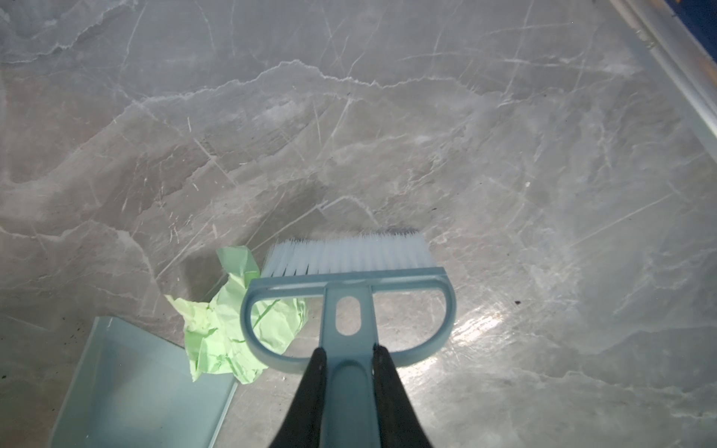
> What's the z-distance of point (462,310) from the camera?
0.174 m, roughly.
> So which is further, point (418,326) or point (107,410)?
Point (107,410), I'd say.
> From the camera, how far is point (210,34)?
Its depth is about 0.201 m.
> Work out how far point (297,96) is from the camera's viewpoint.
Depth: 0.191 m.
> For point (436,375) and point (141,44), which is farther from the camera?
Point (141,44) is more distant.
